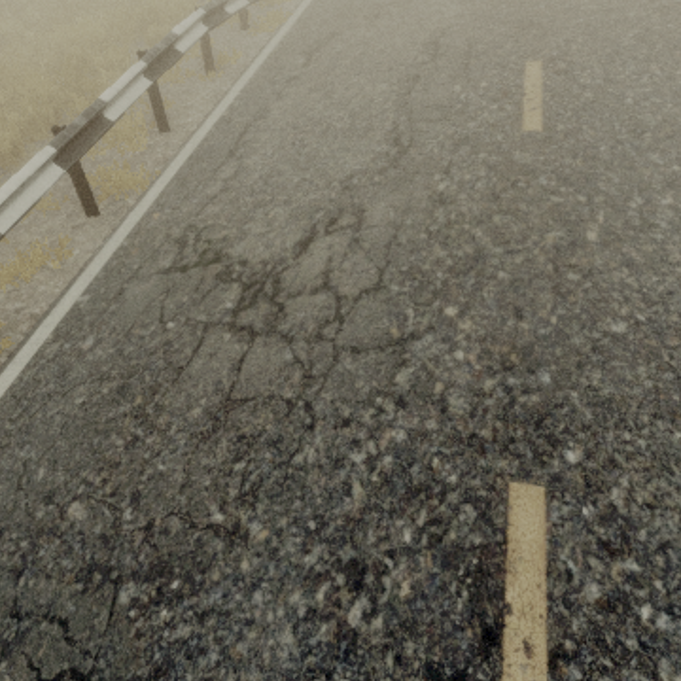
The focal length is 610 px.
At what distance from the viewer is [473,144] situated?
6.08 metres

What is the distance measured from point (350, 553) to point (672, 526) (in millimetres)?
1541

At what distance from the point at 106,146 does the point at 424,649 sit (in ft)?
22.8

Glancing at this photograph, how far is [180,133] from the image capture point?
754 centimetres

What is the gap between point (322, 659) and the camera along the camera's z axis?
8.63ft

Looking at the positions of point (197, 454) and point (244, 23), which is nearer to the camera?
point (197, 454)

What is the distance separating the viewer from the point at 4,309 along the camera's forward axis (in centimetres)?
519

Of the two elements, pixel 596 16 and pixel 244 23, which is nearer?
pixel 596 16

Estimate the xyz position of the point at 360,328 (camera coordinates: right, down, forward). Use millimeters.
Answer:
(111, -71, 4256)

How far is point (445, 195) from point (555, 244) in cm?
110

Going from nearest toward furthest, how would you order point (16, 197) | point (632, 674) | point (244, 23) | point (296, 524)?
point (632, 674)
point (296, 524)
point (16, 197)
point (244, 23)

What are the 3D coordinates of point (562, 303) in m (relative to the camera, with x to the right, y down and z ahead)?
(1.46, -0.23, 4.28)

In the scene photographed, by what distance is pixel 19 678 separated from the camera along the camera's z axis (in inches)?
104

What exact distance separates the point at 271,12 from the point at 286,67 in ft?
9.55

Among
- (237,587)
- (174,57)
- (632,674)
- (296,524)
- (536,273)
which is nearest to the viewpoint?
(632,674)

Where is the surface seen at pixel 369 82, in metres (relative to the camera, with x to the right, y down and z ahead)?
(0.30, -3.08, 7.55)

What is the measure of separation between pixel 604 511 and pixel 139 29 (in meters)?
11.3

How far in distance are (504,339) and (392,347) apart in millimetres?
712

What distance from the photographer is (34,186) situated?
5.03 meters

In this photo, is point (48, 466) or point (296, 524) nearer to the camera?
point (296, 524)

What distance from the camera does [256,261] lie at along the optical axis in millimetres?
5001

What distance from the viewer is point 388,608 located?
2788mm

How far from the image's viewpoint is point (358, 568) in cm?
294
